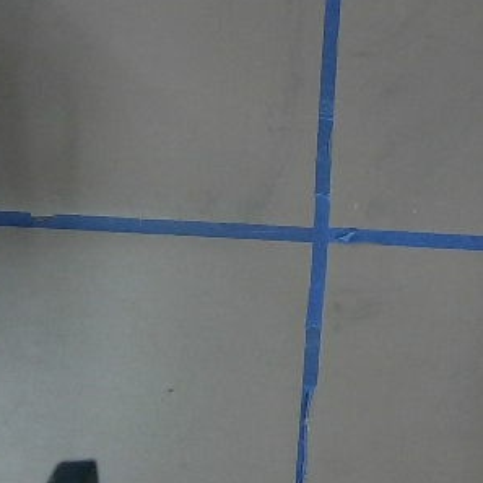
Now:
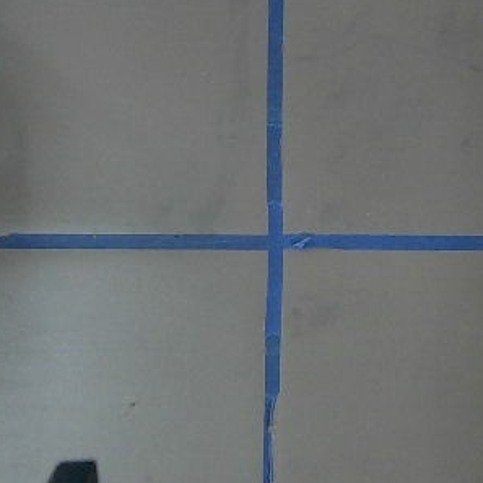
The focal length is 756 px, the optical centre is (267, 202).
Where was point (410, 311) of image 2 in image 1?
[450, 309]
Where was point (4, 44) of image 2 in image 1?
[60, 25]
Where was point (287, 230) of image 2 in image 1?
[332, 223]
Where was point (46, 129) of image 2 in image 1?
[98, 111]
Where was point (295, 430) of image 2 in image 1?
[330, 423]
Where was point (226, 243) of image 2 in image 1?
[272, 233]
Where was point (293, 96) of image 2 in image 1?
[345, 91]
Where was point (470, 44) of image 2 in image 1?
out of view
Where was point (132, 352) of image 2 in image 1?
[172, 338]
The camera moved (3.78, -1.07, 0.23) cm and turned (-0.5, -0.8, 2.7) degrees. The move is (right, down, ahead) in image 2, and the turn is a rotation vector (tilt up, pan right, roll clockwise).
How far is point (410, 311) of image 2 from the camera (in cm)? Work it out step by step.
Same point in image 1: (450, 309)
Lens distortion: small
With the camera's turn undone = (450, 309) rotated by (0.5, 0.8, -2.7) degrees = (466, 294)
Disparity in x = 466 − 410 = 56 px
Pixels from centre = 466 − 267 = 199 px
Depth = (focal length × move right − pixels from centre × move ahead) ÷ disparity = (756 × 3.78 − 199 × 0.23) ÷ 56 = (2857.68 − 45.77) ÷ 56 = 2811.91 ÷ 56 = 50.2 cm
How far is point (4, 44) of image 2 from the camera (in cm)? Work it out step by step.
Same point in image 1: (60, 25)
Lens distortion: small
With the camera's turn undone = (60, 25) rotated by (0.5, 0.8, -2.7) degrees = (63, 28)
Disparity in x = 63 − 4 = 59 px
Pixels from centre = 63 − 267 = -204 px
Depth = (focal length × move right − pixels from centre × move ahead) ÷ disparity = (756 × 3.78 − (-204) × 0.23) ÷ 59 = (2857.68 − (-46.92)) ÷ 59 = 2904.6 ÷ 59 = 49.2 cm
